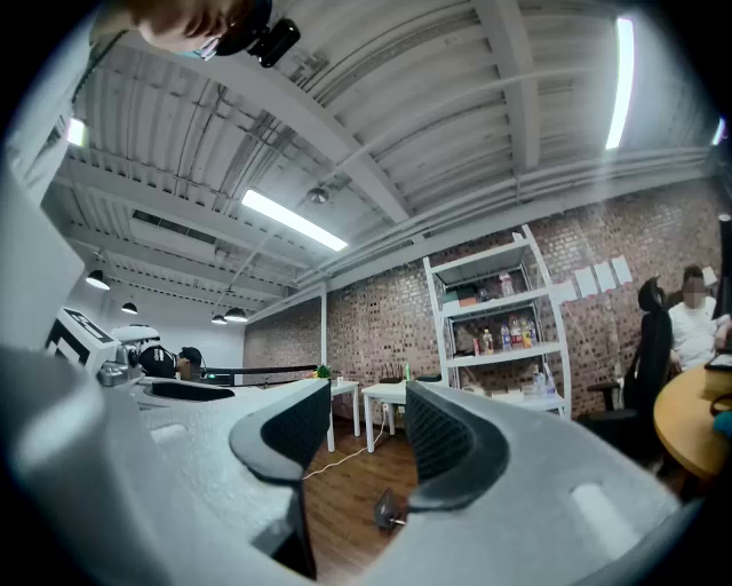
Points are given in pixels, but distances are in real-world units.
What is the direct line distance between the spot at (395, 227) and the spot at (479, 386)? 210.7cm
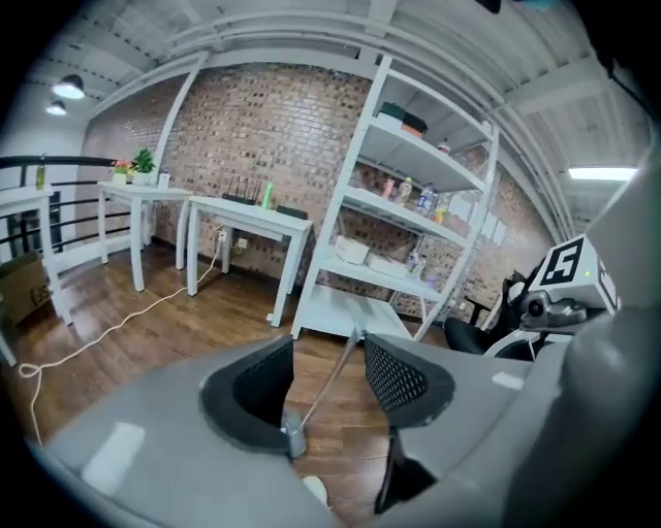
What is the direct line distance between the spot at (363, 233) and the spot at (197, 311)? 150.9cm
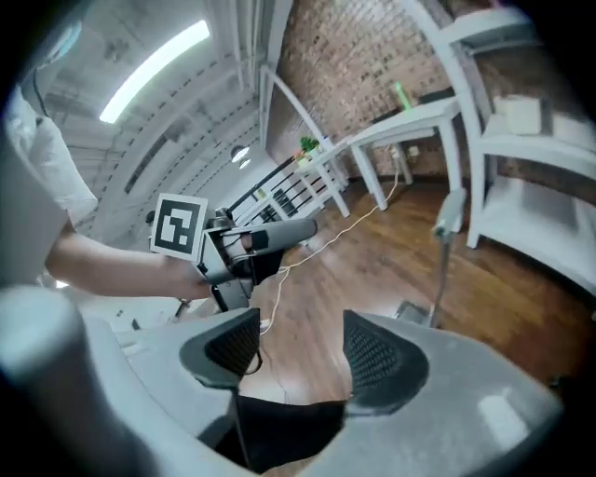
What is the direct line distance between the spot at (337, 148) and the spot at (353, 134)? 59.2cm
